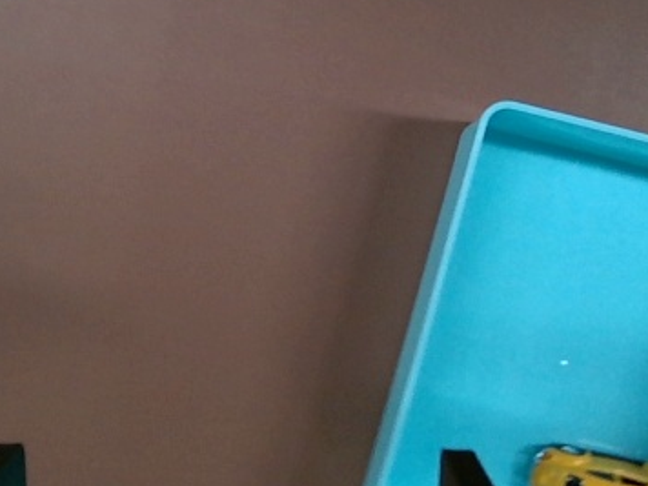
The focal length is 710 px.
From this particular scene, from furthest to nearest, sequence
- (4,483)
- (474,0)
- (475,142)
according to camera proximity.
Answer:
1. (474,0)
2. (475,142)
3. (4,483)

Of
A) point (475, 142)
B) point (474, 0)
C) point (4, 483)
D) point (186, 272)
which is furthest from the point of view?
point (186, 272)

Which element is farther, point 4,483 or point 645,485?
point 645,485

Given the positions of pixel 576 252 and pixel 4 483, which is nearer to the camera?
pixel 4 483

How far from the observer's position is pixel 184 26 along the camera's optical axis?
0.477 metres

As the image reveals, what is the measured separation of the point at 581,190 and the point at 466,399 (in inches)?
6.65

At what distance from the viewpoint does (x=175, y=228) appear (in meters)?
0.500

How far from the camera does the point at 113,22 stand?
477mm

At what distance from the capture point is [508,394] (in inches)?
20.44

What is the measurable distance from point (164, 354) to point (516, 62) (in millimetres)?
322

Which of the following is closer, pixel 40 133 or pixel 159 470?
pixel 40 133

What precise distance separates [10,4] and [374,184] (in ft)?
0.939

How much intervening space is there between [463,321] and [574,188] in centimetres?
12.0

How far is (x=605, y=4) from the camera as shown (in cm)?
47.3

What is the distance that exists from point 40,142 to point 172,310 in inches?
6.02

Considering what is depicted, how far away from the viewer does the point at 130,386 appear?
0.520 meters

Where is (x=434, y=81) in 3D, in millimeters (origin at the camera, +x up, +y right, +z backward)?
(111, 75, -482)

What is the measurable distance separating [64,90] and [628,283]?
16.50 inches

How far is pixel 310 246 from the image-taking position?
50.2 cm

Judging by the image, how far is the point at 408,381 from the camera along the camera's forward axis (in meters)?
0.420

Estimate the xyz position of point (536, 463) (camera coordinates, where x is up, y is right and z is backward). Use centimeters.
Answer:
(-15.6, 15.0, -51.6)

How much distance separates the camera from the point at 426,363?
20.30 inches

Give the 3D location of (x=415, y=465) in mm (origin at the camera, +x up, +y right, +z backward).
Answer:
(-162, 67, -528)
